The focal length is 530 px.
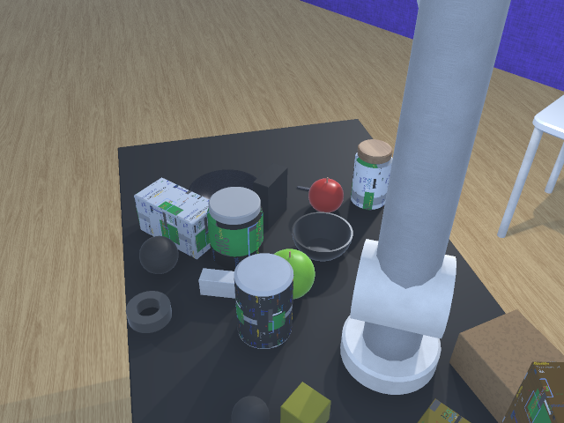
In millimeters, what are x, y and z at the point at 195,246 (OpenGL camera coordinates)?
(-132, -53, -811)

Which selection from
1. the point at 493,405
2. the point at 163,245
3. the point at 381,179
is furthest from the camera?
the point at 381,179

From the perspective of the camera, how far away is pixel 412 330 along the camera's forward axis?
0.59 metres

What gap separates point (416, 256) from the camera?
1.786 feet

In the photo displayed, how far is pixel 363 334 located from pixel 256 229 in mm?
219

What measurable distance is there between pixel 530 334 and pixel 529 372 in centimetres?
27.7

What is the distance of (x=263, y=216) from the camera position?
870mm

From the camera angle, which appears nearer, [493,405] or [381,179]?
[493,405]

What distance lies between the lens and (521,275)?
1.68 meters

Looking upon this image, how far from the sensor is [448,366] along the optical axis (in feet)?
2.23

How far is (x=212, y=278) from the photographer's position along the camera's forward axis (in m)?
0.75

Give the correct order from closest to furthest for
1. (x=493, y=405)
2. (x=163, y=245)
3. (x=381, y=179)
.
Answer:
(x=493, y=405) → (x=163, y=245) → (x=381, y=179)

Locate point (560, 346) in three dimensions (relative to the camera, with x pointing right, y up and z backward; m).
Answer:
(0.785, -0.381, -1.464)

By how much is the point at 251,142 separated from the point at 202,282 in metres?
0.43

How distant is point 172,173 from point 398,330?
570 mm

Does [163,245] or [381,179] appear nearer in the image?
[163,245]

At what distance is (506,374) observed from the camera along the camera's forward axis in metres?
0.60

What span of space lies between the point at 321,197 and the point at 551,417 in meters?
0.57

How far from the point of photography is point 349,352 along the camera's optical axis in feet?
2.15

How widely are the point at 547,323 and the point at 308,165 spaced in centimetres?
97.2

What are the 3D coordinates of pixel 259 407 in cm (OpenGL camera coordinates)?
(-2.5, -21.8, -59.0)

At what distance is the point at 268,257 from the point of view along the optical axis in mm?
676
